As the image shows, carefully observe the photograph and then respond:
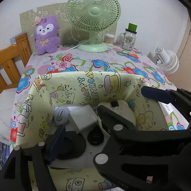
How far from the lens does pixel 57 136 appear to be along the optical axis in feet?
0.259

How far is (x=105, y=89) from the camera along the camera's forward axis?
0.535 feet

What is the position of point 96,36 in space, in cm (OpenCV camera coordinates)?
(1.2, -38.9, 50.7)

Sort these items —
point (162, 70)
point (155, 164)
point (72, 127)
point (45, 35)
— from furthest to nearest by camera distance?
point (162, 70), point (45, 35), point (72, 127), point (155, 164)

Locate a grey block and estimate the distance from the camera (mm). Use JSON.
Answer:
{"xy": [82, 119], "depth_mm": 154}

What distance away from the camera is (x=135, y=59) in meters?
0.425

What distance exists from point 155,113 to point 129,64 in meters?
0.313

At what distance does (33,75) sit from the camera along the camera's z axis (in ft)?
0.878

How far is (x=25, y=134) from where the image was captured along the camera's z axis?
0.074 m

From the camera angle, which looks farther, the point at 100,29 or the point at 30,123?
the point at 100,29

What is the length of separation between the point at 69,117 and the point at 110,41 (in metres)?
0.521

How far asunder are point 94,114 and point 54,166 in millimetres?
127

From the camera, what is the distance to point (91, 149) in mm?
147

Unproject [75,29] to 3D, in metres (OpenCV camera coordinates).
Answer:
(-0.109, -0.398, 0.425)

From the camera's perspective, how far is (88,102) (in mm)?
185

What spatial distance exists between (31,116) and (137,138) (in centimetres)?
11.9

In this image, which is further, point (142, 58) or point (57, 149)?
point (142, 58)

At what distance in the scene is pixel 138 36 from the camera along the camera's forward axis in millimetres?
573
